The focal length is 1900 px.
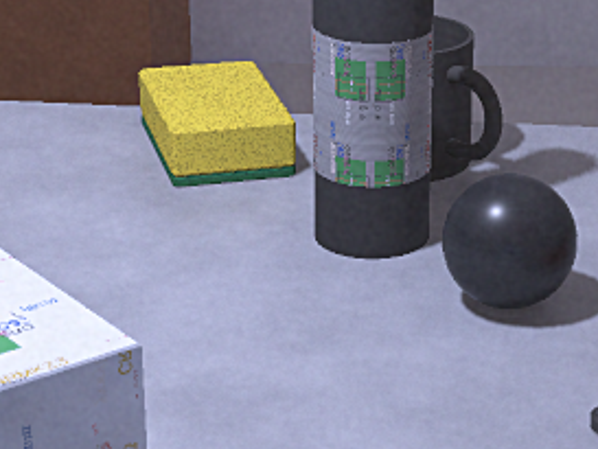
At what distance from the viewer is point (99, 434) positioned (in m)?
0.53

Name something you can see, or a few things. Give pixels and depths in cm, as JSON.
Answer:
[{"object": "ball", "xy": [509, 242], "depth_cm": 88.1}]

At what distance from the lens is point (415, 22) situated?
932 mm

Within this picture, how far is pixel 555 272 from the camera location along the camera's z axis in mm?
891

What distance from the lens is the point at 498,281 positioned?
88.8 centimetres

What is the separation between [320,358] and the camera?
87.6 centimetres
